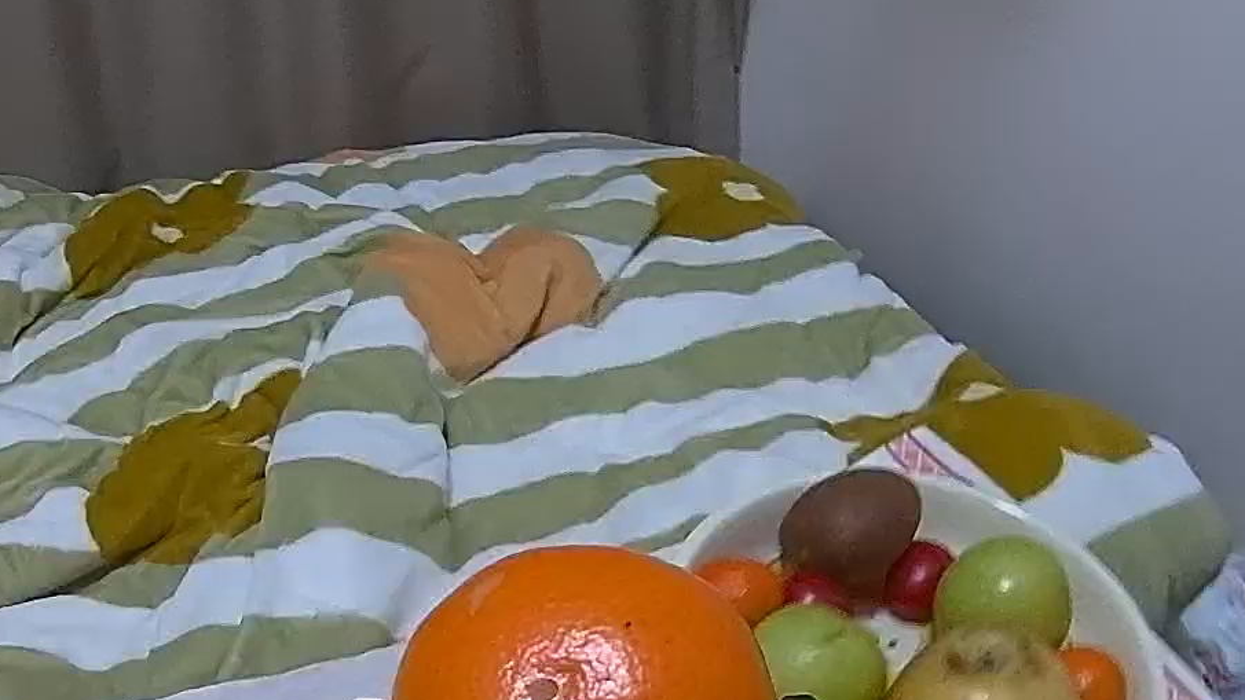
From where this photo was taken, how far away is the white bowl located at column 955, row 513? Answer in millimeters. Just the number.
435
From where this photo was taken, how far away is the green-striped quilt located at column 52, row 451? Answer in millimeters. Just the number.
737
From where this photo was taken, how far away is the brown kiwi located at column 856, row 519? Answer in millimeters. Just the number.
394
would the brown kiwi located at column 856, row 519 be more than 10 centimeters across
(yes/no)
No
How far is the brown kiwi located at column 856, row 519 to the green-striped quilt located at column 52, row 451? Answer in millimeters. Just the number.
631
